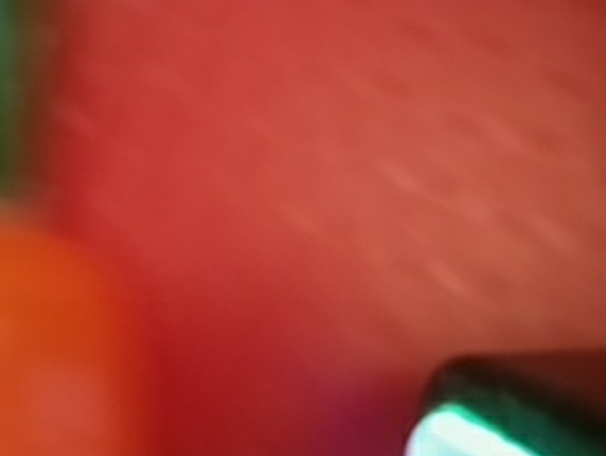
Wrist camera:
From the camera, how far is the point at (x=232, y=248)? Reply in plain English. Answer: 3.7 inches from the camera.
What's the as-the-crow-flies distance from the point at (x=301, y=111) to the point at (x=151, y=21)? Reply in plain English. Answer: About 0.9 inches.
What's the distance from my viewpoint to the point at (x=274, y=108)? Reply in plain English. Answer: Maybe 3.7 inches.
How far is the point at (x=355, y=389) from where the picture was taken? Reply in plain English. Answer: 3.7 inches from the camera.
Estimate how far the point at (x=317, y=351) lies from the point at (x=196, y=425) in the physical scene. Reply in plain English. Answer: Around 0.7 inches.
